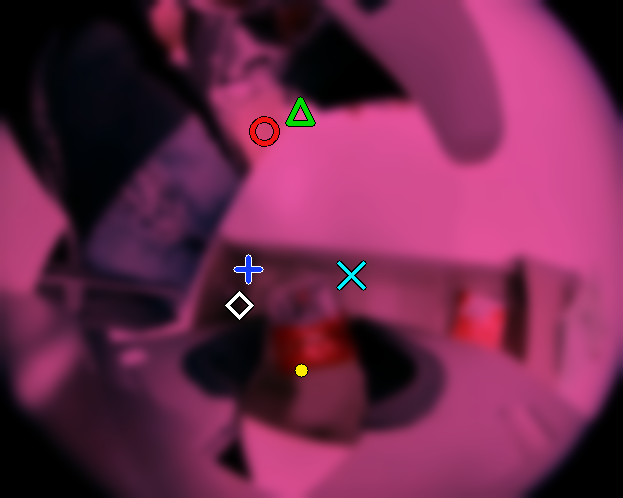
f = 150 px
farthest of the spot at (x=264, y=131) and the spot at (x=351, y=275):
spot at (x=264, y=131)
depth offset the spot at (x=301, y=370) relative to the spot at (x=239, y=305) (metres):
-0.023
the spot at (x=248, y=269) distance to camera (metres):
0.134
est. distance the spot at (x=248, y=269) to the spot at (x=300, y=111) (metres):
0.386
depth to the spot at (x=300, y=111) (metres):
0.286
